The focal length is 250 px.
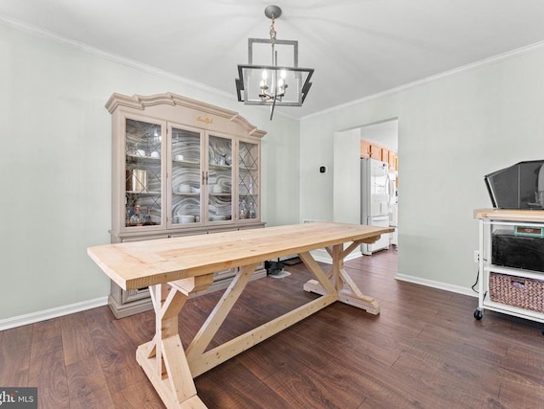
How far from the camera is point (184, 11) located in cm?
190

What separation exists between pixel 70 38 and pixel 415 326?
3.78m

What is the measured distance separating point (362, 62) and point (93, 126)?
2.72 m

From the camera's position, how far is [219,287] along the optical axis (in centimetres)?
285

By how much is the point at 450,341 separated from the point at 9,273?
133 inches

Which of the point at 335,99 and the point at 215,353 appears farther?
the point at 335,99

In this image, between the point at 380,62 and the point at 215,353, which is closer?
the point at 215,353

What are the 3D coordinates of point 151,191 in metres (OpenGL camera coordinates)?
(-1.19, 0.13, -2.53)

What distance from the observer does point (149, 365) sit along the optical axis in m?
1.44

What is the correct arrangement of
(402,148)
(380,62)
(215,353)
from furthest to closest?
(402,148), (380,62), (215,353)

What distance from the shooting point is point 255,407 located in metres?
1.24

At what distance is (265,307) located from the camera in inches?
93.6

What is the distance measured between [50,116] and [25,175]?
1.77ft

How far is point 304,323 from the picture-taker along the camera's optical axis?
6.76 ft

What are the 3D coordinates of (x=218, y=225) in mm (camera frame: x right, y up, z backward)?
(-610, -241, -2917)

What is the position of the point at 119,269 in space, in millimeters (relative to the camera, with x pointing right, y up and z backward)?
(-588, -252, -993)

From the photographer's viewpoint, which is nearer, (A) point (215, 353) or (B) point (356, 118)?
(A) point (215, 353)

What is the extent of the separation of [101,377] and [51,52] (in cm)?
257

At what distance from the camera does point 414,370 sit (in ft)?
4.83

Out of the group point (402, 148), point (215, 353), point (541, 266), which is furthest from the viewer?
point (402, 148)

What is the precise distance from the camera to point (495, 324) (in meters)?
1.99

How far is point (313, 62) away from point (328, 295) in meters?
2.34

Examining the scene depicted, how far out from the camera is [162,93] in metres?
2.69
